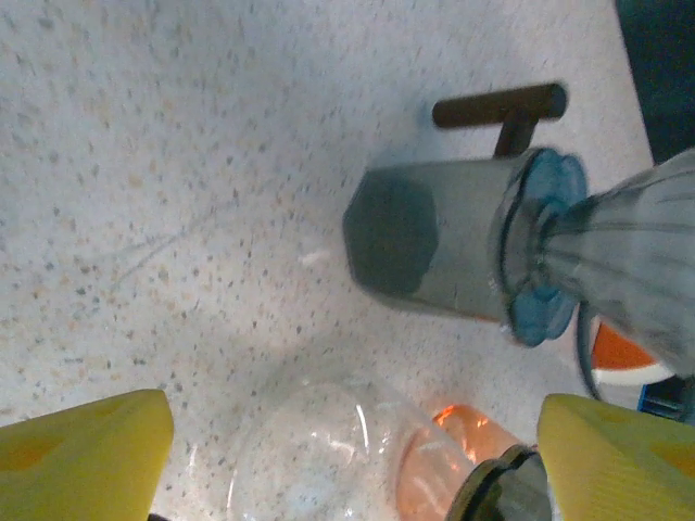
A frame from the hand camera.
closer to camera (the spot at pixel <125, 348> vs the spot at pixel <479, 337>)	the spot at pixel <125, 348>
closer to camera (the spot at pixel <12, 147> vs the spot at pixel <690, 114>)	the spot at pixel <12, 147>
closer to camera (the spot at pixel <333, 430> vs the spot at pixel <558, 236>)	the spot at pixel <558, 236>
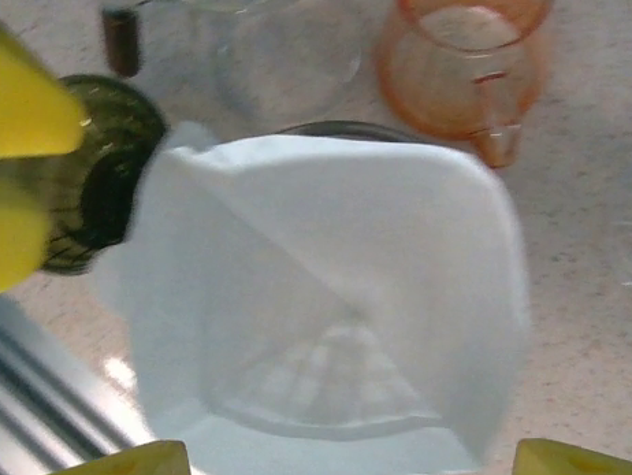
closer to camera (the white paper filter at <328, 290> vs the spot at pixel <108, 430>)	the white paper filter at <328, 290>
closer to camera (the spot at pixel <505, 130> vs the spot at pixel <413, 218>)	the spot at pixel <413, 218>
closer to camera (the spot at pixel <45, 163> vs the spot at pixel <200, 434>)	the spot at pixel <200, 434>
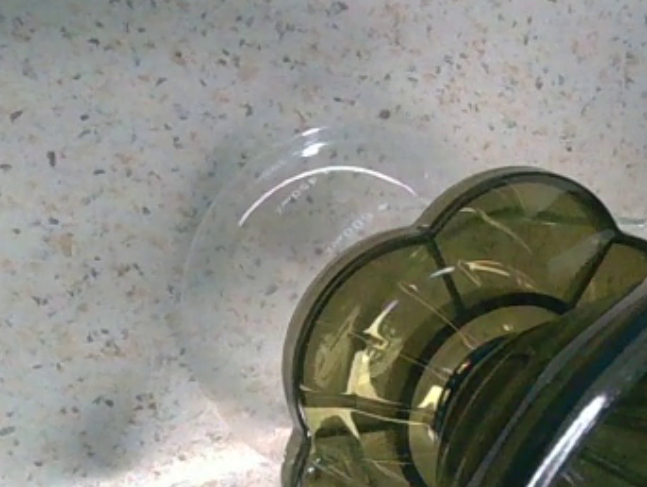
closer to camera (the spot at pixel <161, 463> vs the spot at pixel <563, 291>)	the spot at pixel <563, 291>
